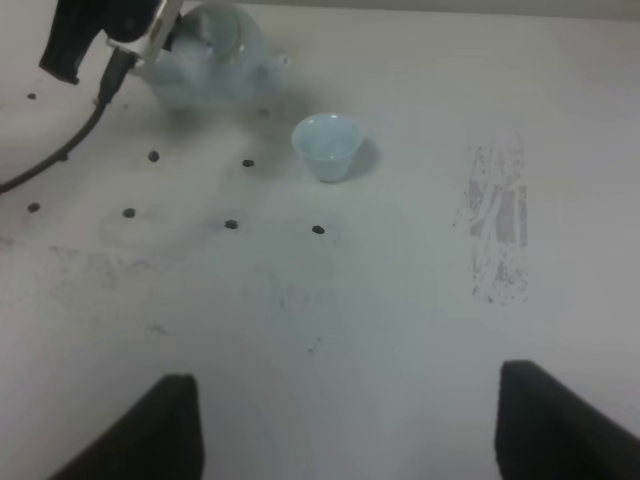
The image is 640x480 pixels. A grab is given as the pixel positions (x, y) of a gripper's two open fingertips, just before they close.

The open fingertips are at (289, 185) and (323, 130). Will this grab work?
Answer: Yes

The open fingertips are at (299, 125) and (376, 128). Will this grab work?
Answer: No

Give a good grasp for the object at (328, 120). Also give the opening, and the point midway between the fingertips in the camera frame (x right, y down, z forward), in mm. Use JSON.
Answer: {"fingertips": [[283, 163], [376, 156]], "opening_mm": 80, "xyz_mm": [6, -69, 522]}

